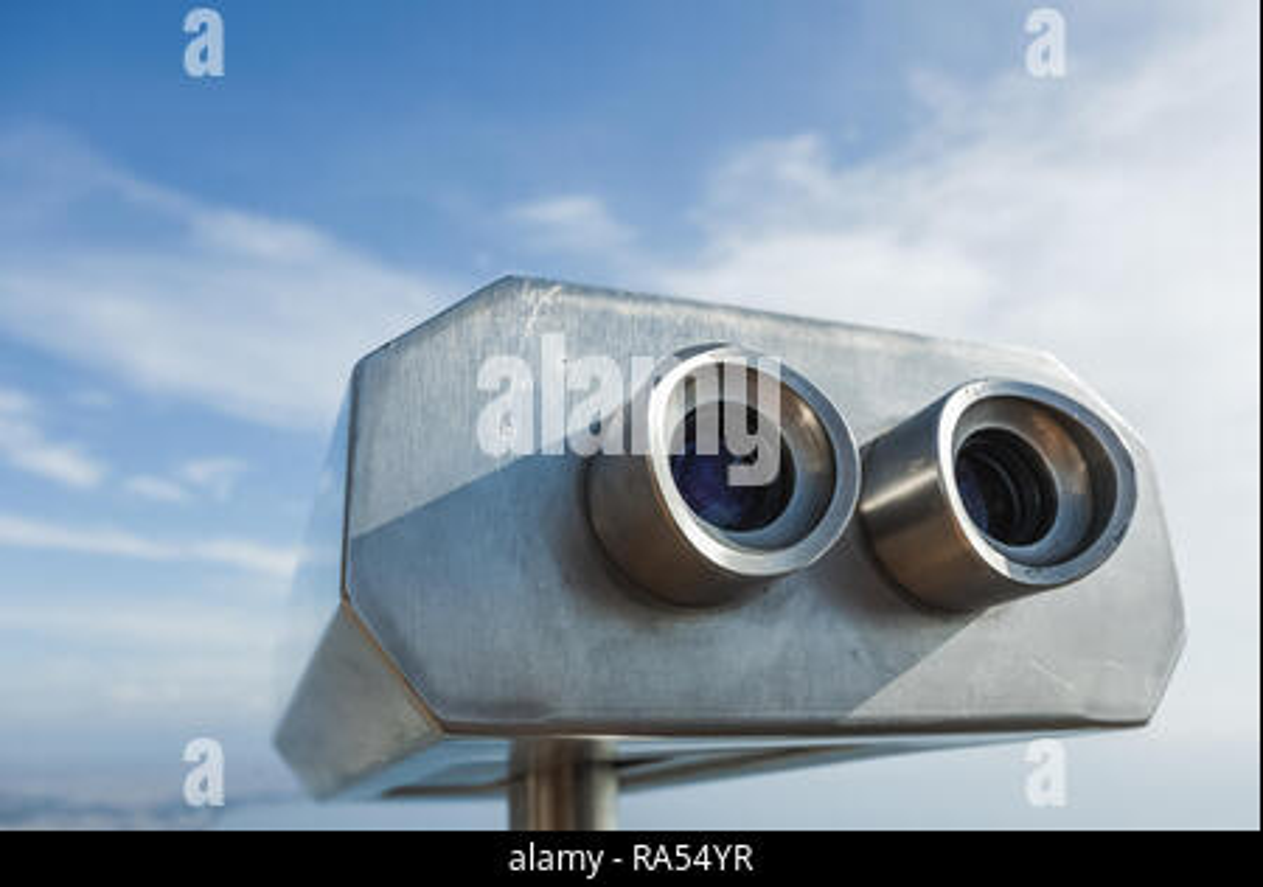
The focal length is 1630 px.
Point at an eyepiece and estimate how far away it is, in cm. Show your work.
Position in the image: (722, 478)
Edge pixels: (602, 543), (837, 414)
Size in the image = sqrt((837 - 602)**2 + (543 - 414)**2) = 268 px
Actual size ~ 6.2 cm
Depth = focal length * actual size / size in the image = 1630 * 6.2 / 268 = 37.7 cm
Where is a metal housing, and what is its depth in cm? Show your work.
Position in the image: (621, 666)
Edge pixels: (301, 574), (1177, 607)
Size in the image = sqrt((1177 - 301)**2 + (607 - 574)**2) = 877 px
Actual size ~ 20.3 cm
Depth = focal length * actual size / size in the image = 1630 * 20.3 / 877 = 37.7 cm
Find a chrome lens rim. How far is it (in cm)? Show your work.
Position in the image: (809, 470)
Edge pixels: (672, 366), (829, 548)
Size in the image = sqrt((829 - 672)**2 + (548 - 366)**2) = 240 px
Actual size ~ 5.6 cm
Depth = focal length * actual size / size in the image = 1630 * 5.6 / 240 = 38.0 cm
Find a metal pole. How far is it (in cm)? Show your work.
Position in the image: (562, 787)
Edge pixels: (509, 787), (616, 787)
Size in the image = 616 - 509 = 107 px
Actual size ~ 3.5 cm
Depth = focal length * actual size / size in the image = 1630 * 3.5 / 107 = 53.3 cm
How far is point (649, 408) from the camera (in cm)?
36.6
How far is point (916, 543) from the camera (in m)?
0.390
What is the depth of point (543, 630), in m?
0.363
